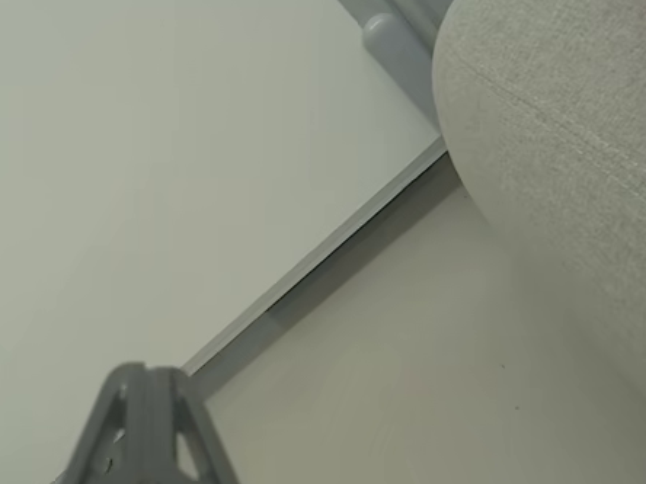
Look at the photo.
Guess how far the spot at pixel (342, 93) is from the lens.
about 82 centimetres

Based on this photo, what's the distance between the spot at pixel (249, 426) and the spot at pixel (523, 191)?
about 58 centimetres

Compared with the spot at pixel (249, 426), is the spot at pixel (523, 191) farther from the camera? Yes or no?
no

